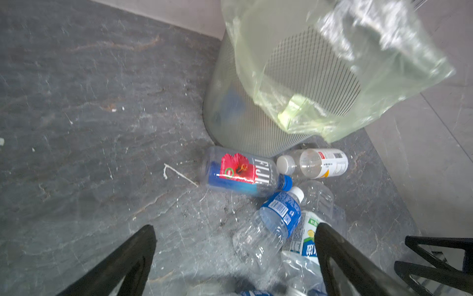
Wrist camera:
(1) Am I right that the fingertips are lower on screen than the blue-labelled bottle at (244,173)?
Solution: yes
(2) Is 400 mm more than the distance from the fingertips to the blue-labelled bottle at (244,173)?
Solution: yes
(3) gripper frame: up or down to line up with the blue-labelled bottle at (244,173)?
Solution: down
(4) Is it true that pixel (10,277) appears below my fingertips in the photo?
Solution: yes
